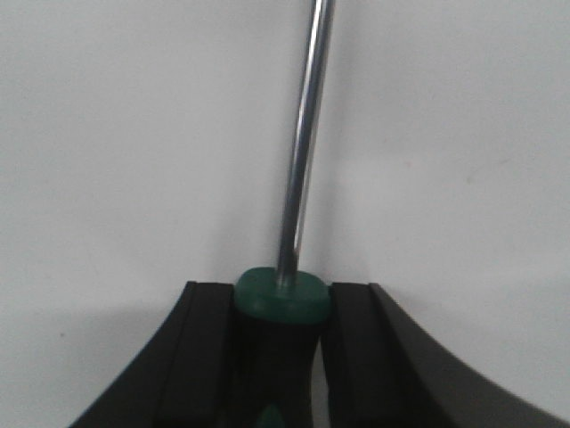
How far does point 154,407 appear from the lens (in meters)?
0.070

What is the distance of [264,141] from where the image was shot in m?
0.119

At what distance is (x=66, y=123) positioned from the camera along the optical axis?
0.407 ft

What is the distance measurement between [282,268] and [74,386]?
0.084 metres

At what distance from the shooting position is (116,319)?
135 mm

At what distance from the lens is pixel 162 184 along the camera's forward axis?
4.91 inches

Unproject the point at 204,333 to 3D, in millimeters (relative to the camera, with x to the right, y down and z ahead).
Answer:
(-17, 28, 92)

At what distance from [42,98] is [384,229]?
0.330 feet

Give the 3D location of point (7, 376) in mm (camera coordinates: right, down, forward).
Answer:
(-90, 57, 144)

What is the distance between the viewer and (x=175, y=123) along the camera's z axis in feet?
0.396

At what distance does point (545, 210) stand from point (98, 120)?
12.1cm

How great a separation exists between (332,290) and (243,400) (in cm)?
3.3

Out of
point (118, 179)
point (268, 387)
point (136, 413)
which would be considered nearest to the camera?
point (136, 413)

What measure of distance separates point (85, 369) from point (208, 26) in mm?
110

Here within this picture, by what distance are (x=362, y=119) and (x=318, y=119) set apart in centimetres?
1.4

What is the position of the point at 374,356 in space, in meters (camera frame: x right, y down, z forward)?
(0.017, 0.031, 0.089)

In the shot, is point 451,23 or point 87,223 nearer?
point 451,23

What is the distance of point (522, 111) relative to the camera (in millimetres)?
111

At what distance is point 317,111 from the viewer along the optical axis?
107mm

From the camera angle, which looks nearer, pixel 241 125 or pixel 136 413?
pixel 136 413

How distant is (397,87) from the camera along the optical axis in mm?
113

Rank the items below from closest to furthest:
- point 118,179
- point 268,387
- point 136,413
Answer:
point 136,413
point 268,387
point 118,179

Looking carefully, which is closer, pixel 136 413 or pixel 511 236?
pixel 136 413
